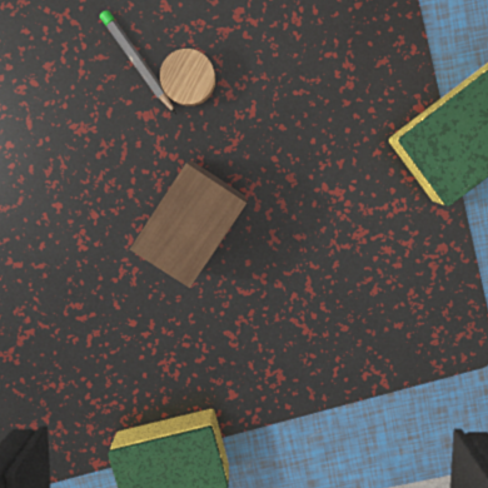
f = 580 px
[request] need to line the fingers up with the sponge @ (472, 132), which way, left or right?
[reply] right
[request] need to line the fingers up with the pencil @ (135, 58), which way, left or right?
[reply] left
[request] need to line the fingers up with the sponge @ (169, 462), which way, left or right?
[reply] left
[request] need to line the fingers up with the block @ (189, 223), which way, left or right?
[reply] left
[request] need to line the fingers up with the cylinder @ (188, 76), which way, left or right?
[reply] left
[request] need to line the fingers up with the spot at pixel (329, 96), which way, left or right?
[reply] right
